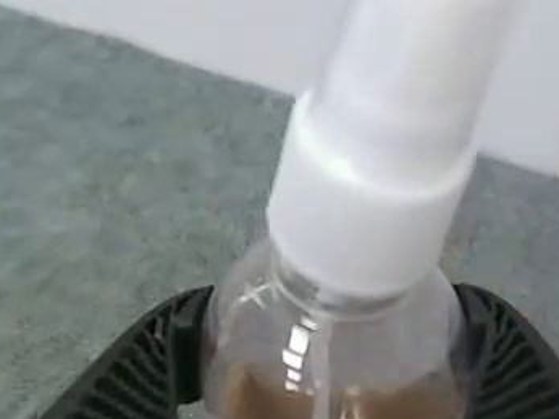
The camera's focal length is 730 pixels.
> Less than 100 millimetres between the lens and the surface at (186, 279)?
no
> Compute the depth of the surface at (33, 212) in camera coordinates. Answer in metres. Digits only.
0.330
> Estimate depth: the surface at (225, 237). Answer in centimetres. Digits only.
32.2
